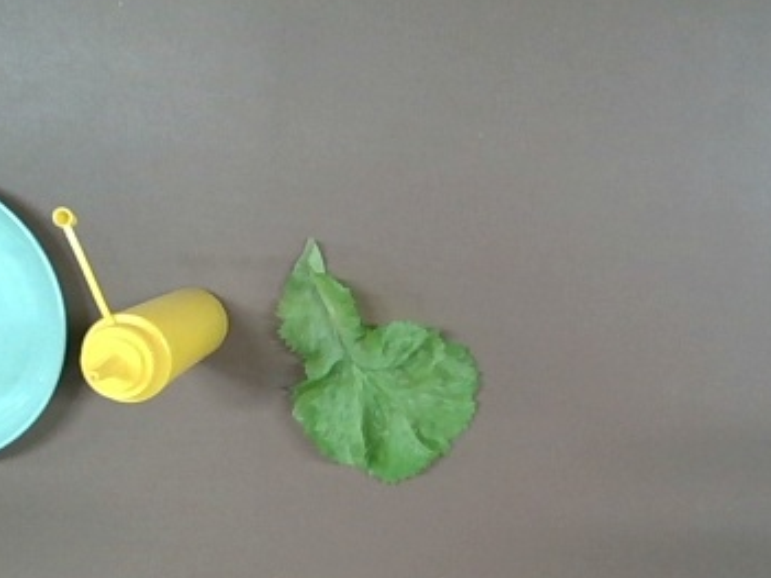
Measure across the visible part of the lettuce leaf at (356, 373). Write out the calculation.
True span ≈ 14.6 cm
Endpoints: (278, 318), (453, 443)
Span in the image = √((453 − 278)² + (443 − 318)²) = 215 px
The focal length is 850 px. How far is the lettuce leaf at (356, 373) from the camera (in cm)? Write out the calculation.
Distance from the camera = focal length × true span ÷ span in the image = 850 × 14.6 ÷ 215 = 57.7 cm
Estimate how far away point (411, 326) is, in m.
0.569
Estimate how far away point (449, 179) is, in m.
0.554
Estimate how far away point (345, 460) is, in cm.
56.8
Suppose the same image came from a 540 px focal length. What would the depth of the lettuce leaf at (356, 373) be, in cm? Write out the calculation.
Distance from the camera = focal length × true span ÷ span in the image = 540 × 14.6 ÷ 215 = 36.7 cm
